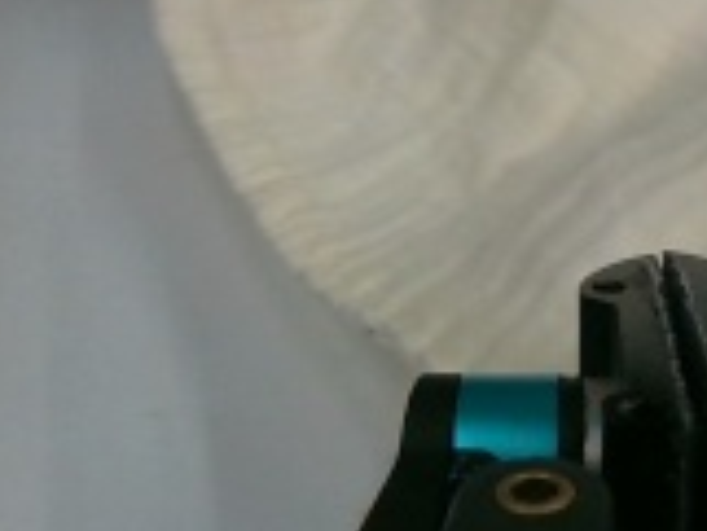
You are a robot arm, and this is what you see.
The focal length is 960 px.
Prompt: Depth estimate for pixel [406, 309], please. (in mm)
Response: 211mm

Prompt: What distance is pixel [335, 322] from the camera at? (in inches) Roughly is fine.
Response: 9in

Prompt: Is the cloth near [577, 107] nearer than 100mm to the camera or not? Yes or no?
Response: no

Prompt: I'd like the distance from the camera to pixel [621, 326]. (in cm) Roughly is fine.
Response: 9cm

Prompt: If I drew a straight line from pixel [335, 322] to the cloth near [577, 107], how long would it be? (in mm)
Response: 76mm

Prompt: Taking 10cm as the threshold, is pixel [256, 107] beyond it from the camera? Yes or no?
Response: yes

